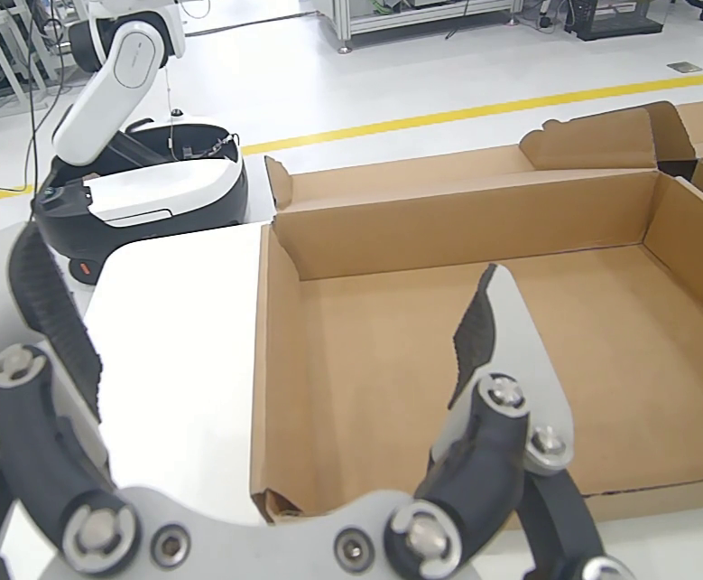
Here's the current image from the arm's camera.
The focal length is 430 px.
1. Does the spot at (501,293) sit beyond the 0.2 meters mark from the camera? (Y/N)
N.
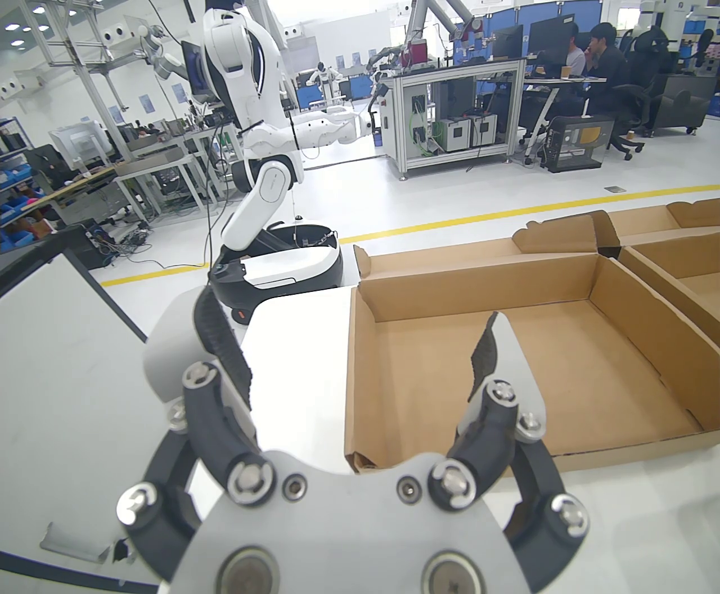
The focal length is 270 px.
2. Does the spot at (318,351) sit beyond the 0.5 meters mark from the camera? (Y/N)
N.
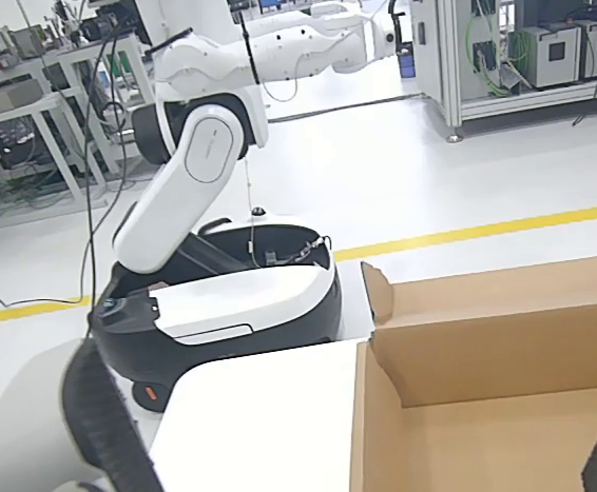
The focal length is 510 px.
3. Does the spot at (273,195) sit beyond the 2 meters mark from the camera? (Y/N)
Y.
